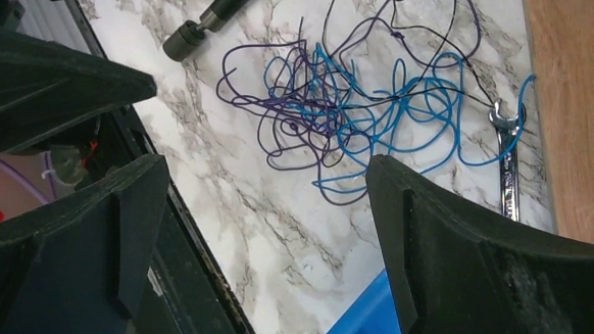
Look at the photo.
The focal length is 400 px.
Would the gripper be described as being to the right of the wrench near [507, 127]? Return JSON.

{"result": false}

Which way in the image, up or down, should the robot move the blue bin near [379, 326] to put it at the wrench near [507, 127]? Return JSON.

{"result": "up"}

Is the gripper located right or left of the blue bin near [379, 326] in the camera view? Return JSON.

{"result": "left"}

